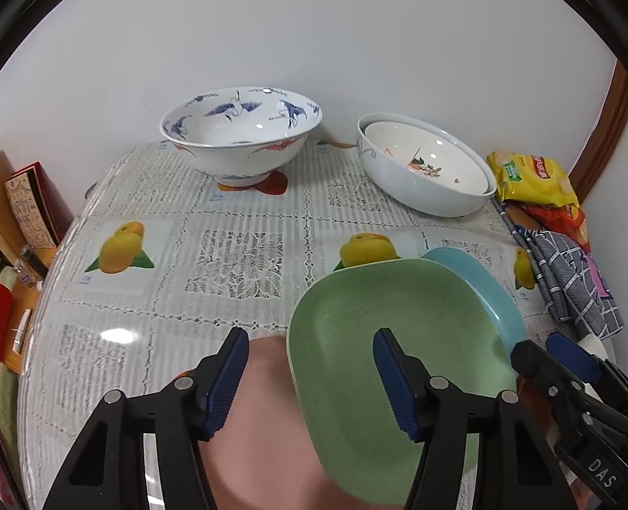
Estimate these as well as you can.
Query: Guess how far the blue-patterned bowl at pixel [240, 132] is from the lens. (in inches)
Result: 12.4 inches
Query: In this photo, does the blue plate at pixel [482, 282] lie less than 3.4 inches from the point the shot was taken from? (yes/no)
Result: No
Query: Is the distance from the camera to the pink plate at pixel [265, 445] greater than the distance to the green plate at pixel [437, 325]? (yes/no)
Result: No
Query: From where this photo was taken, how far away is the surface at [500, 119] (inches)?
Result: 13.0 inches
Query: What depth does the camera see the surface at [168, 145] at (inches)?
Result: 12.8 inches
Query: Does the surface at [256, 186] sit beyond the 6 inches mark from the camera? (yes/no)
Result: Yes
Query: What's the range from the camera to the surface at [372, 210] (inches)?
Result: 11.2 inches
